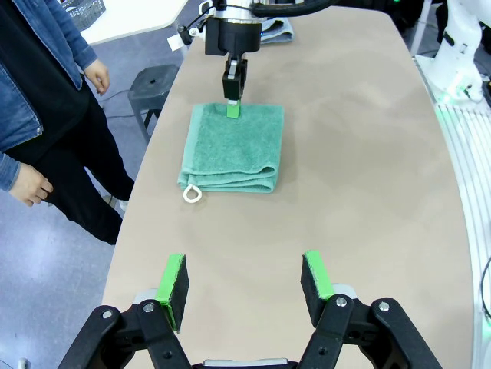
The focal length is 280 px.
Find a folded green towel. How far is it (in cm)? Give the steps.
Pixel: (234, 147)
Endpoints: (184, 145), (280, 149)
Apparent size = sqrt((280 - 184)^2 + (149 - 145)^2) = 96 px
Actual size ≈ 16.9 cm
Depth = focal length * actual size / apparent size = 280 * 16.9 / 96 = 49.3 cm
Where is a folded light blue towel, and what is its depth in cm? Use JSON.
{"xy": [276, 29], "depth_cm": 62.9}
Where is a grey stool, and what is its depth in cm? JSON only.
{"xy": [157, 81], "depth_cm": 136.9}
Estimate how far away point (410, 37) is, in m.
2.107
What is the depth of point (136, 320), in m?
0.089
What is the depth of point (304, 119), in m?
0.510
